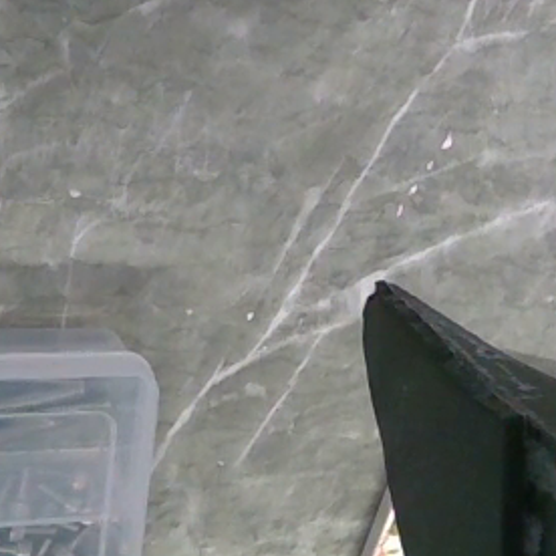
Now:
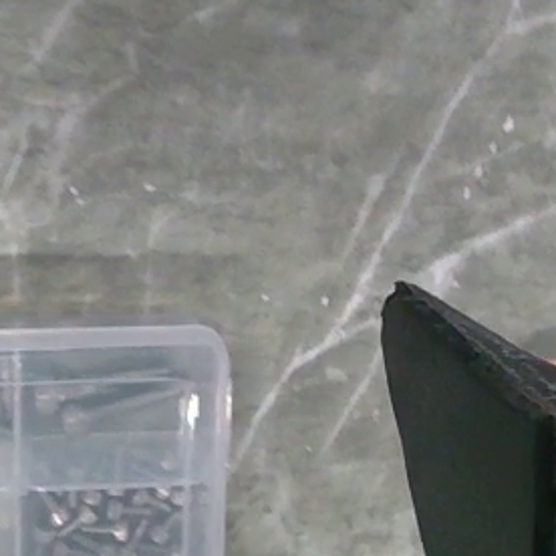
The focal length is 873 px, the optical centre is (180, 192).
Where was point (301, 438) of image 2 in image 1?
[214, 452]
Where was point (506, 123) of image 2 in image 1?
[445, 141]
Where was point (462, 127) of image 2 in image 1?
[402, 143]
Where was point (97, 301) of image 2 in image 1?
[10, 312]
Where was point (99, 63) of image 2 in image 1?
[28, 53]
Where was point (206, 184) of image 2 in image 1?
[136, 191]
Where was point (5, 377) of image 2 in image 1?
out of view
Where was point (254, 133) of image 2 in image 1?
[192, 140]
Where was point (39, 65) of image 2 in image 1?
out of view
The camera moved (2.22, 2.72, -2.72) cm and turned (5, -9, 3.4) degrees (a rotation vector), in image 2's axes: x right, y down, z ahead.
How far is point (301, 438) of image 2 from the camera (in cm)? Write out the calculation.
Same point in image 1: (214, 452)
Lens distortion: small
Without the rotation = (214, 452) rotated by (-5, 9, -3.4) degrees = (375, 537)
Disparity in y = 537 − 438 = 99 px
Pixels from centre = 537 − 192 = 345 px
Depth = (focal length × move down − pixels from centre × move ahead) / disparity = (873 × 2.72 − 345 × (-2.72)) / 99 = (2374.56 − (-938.4)) / 99 = 3312.96 / 99 = 33.5 cm
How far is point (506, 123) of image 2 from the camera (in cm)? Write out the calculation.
Same point in image 1: (445, 141)
Lens distortion: small
Without the rotation = (445, 141) rotated by (-5, 9, -3.4) degrees = (601, 196)
Disparity in x = 601 − 506 = 95 px
Pixels from centre = 601 − 180 = 421 px
Depth = (focal length × move right − pixels from centre × move ahead) / disparity = (873 × 2.22 − 421 × (-2.72)) / 95 = (1938.06 − (-1145.12)) / 95 = 3083.18 / 95 = 32.5 cm
